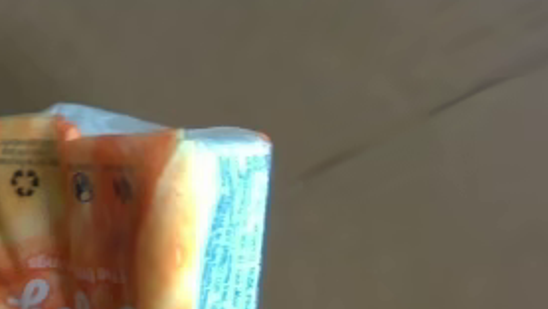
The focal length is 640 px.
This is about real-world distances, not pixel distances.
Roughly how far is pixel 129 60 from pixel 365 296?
0.158 meters

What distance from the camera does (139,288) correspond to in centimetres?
8.7

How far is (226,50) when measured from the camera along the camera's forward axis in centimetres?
25.4

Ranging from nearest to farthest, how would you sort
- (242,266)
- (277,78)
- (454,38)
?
(242,266)
(454,38)
(277,78)

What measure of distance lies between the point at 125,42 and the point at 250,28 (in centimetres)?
5.3

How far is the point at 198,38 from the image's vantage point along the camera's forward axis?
253mm

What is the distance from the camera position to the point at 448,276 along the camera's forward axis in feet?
0.982

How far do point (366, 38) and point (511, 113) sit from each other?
0.059 m

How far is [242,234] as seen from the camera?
0.098 metres

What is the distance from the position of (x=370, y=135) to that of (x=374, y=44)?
3.9cm

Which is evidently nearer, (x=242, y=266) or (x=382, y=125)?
(x=242, y=266)

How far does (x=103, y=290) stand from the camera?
0.092 meters

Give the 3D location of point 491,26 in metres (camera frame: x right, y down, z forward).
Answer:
(0.072, -0.043, 0.231)

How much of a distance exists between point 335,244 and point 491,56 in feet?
0.359

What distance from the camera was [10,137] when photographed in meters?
0.096

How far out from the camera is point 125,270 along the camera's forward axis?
89 millimetres

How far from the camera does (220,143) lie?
0.307 ft

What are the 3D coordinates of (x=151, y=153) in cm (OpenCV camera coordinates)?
(-1.7, 0.0, 8.7)

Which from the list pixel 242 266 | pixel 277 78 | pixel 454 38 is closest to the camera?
pixel 242 266

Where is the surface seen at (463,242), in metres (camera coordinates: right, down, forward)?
(0.079, 0.038, 0.287)

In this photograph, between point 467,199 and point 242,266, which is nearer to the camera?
point 242,266
